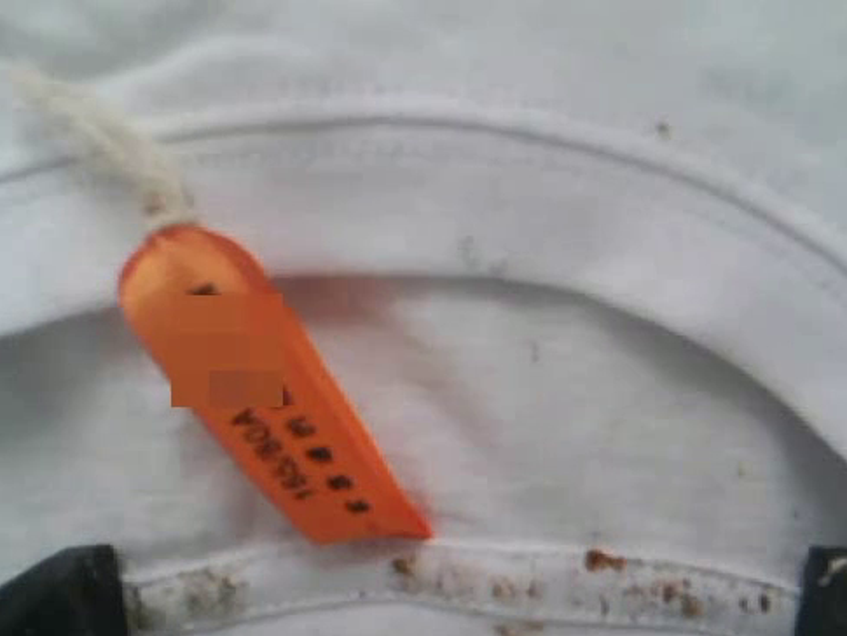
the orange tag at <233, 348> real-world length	0.047 meters
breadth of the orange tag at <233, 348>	0.016 meters
